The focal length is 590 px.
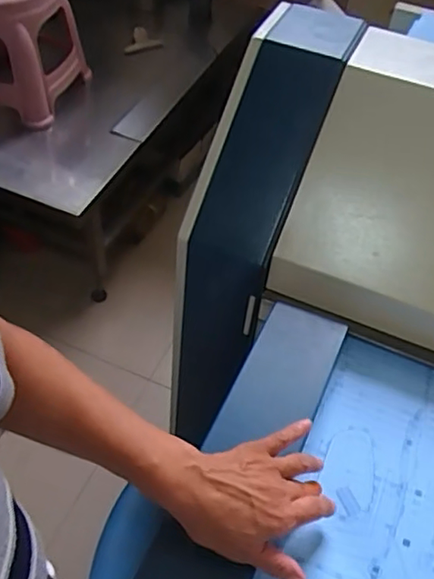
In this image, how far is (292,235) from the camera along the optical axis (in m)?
0.731

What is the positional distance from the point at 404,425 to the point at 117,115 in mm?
1456

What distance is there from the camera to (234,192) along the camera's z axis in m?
0.768

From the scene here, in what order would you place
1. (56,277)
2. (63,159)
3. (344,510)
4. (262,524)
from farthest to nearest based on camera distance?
1. (56,277)
2. (63,159)
3. (344,510)
4. (262,524)

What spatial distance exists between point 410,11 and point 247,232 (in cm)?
56.4

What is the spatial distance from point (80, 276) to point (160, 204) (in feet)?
1.285

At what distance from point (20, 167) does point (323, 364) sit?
129.7 centimetres

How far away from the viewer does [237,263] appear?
0.753 meters

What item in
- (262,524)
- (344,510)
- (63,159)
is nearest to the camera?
(262,524)

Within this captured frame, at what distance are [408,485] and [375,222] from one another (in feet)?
0.992

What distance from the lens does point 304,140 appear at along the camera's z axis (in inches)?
29.83

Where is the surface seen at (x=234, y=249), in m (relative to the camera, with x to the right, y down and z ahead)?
(0.022, -0.050, 0.747)

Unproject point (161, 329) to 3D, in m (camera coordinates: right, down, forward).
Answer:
(-0.186, 0.135, 1.976)

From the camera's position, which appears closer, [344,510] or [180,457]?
[180,457]

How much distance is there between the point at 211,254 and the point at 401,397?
0.287m

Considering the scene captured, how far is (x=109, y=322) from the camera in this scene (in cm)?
193.9

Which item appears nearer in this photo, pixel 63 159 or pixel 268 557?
pixel 268 557

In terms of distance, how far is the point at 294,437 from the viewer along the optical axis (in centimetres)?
56.8

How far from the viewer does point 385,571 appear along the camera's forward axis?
0.559 metres

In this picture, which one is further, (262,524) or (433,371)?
(433,371)

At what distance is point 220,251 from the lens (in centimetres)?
75.2

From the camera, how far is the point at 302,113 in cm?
75.5

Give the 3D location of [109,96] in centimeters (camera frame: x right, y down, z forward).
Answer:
(-36.4, -65.3, 199.4)
